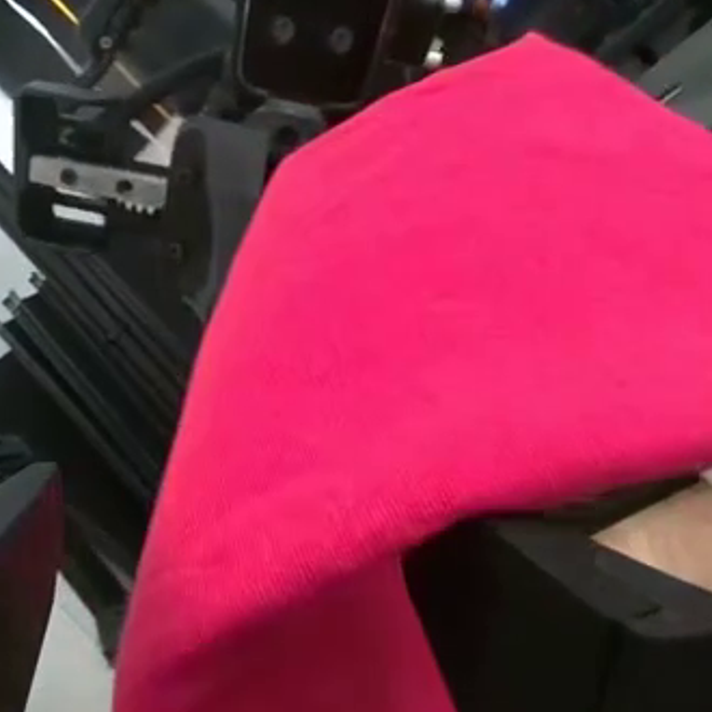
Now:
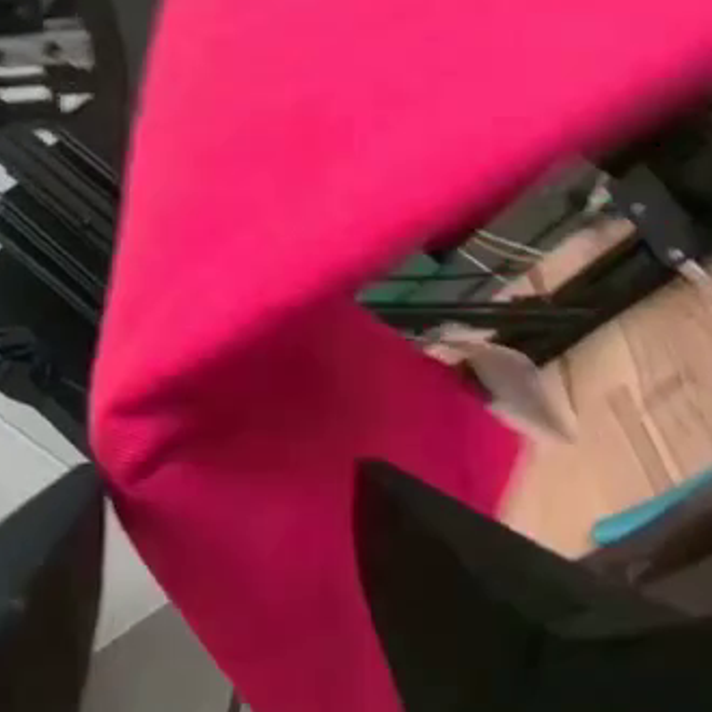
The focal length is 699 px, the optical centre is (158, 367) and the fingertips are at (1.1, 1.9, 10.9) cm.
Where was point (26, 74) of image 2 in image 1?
[90, 199]
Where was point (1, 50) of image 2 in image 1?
[74, 173]
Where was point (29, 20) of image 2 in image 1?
[110, 153]
